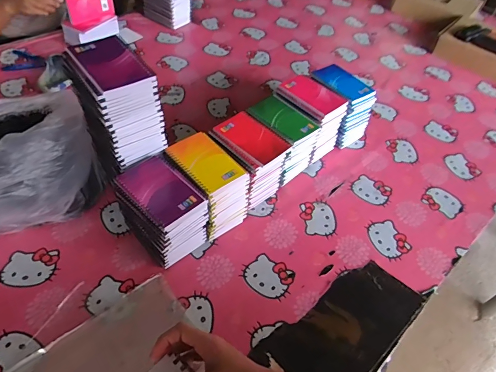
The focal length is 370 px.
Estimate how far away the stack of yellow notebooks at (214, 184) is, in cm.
68.1
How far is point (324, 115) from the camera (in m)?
0.776
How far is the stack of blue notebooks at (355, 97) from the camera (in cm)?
87.9
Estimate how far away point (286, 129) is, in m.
0.728
